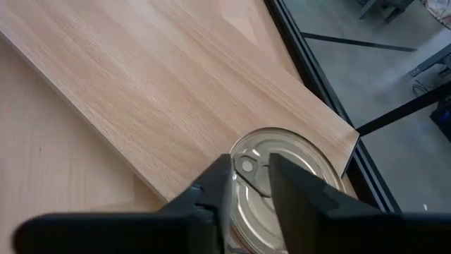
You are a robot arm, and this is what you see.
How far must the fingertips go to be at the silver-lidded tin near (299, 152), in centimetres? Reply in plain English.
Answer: 12.0 centimeters.
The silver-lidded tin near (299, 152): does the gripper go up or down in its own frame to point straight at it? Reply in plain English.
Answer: You'd move down.
